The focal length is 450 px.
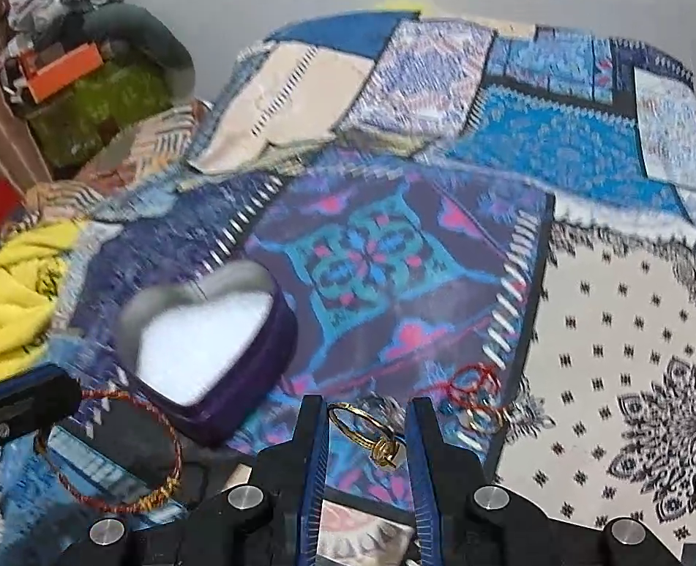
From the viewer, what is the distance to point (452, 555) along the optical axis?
0.065m

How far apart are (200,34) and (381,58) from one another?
1.219 metres

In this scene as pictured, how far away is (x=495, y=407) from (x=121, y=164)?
1109 mm

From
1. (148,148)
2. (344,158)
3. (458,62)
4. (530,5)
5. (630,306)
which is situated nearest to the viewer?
(630,306)

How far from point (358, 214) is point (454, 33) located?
1.743 feet

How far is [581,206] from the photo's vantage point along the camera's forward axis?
0.969 ft

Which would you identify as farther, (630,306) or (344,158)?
(344,158)

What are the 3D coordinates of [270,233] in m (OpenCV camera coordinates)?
(-0.055, -0.035, 0.318)

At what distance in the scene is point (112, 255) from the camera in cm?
38.2

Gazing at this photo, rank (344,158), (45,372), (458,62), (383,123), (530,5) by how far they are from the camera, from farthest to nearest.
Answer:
1. (530,5)
2. (458,62)
3. (383,123)
4. (344,158)
5. (45,372)

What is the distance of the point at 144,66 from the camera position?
1.517m

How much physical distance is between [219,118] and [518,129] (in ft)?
1.341

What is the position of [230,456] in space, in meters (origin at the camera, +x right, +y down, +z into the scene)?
(-0.058, 0.085, 0.206)

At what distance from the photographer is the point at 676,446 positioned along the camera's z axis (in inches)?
6.18

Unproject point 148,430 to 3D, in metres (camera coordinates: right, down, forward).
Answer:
(-0.109, 0.079, 0.220)

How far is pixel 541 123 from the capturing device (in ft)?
1.718

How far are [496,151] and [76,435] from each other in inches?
18.18

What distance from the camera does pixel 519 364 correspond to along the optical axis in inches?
8.84

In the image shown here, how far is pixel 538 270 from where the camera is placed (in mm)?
246

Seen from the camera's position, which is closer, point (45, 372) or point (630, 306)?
point (45, 372)

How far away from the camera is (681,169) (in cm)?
42.8

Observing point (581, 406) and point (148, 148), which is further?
point (148, 148)

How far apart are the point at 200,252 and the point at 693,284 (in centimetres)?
34.1
